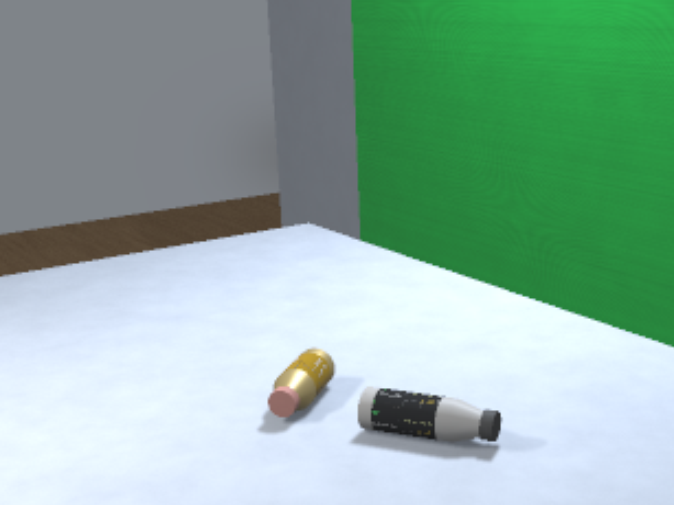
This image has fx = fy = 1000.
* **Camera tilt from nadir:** 75°
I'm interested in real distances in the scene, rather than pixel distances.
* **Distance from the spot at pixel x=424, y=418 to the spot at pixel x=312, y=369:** 16.3 cm
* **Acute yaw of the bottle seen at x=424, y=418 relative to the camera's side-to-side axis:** 26°
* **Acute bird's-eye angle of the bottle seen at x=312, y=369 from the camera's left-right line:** 72°
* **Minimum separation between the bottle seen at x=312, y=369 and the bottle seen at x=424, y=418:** 6.9 cm
